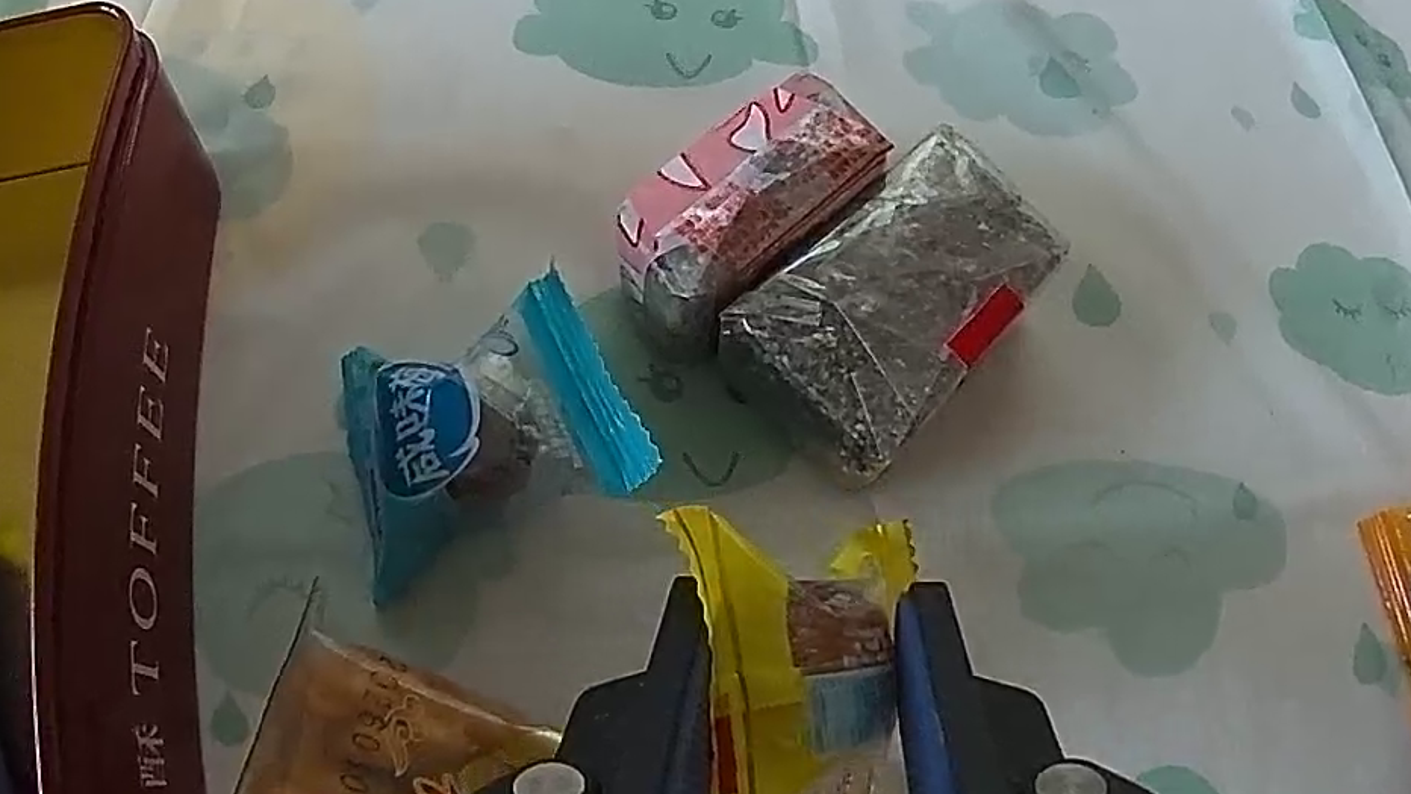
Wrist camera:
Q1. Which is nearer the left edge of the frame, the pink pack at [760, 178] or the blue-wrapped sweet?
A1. The blue-wrapped sweet.

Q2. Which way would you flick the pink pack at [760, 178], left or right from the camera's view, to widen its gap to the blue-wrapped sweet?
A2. Right.

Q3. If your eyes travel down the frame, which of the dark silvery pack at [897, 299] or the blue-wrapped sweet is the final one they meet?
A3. The blue-wrapped sweet.

